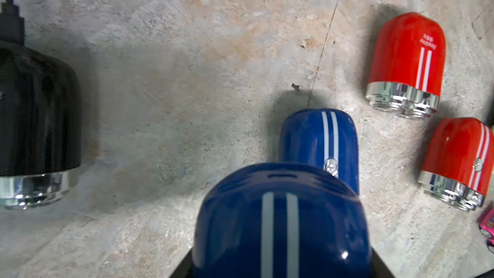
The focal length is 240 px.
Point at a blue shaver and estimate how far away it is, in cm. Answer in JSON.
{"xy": [282, 217], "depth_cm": 6.8}
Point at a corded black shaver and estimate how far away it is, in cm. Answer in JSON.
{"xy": [6, 105], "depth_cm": 10.2}
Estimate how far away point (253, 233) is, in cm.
6.7
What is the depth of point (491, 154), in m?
0.20
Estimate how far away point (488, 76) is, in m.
0.24
